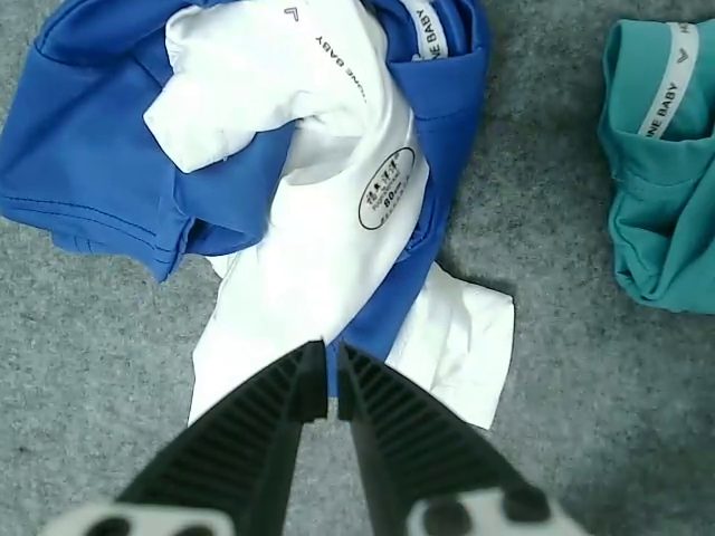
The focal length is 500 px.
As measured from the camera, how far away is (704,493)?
24.6 centimetres

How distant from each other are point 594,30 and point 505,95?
1.82 inches

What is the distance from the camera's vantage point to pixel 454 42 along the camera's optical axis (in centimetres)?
17.4

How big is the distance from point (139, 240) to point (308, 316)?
10.5cm

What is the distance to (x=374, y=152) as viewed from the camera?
168mm

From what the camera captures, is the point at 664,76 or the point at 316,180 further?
the point at 664,76

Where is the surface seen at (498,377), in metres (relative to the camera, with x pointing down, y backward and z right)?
(0.053, -0.245, 0.070)

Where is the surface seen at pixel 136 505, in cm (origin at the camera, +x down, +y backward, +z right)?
(3.6, -7.7, -3.3)

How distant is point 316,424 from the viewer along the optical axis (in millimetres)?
272

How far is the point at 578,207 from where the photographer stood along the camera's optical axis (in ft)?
0.777

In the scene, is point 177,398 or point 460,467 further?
point 177,398

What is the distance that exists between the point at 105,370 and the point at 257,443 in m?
0.231

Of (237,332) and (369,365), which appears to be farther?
(237,332)

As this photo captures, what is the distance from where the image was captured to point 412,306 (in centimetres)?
21.9

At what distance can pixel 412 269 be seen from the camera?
0.689ft

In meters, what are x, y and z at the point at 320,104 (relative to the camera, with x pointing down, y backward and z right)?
(-0.065, -0.199, -0.014)

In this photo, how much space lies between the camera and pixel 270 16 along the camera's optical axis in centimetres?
16.7

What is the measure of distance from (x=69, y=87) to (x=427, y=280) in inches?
6.56

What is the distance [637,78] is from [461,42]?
0.279 ft

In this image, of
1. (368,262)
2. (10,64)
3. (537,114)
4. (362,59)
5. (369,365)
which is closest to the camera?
(369,365)

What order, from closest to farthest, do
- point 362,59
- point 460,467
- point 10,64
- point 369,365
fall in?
point 460,467, point 369,365, point 362,59, point 10,64

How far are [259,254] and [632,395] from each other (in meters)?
0.191

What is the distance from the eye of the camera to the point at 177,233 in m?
0.213
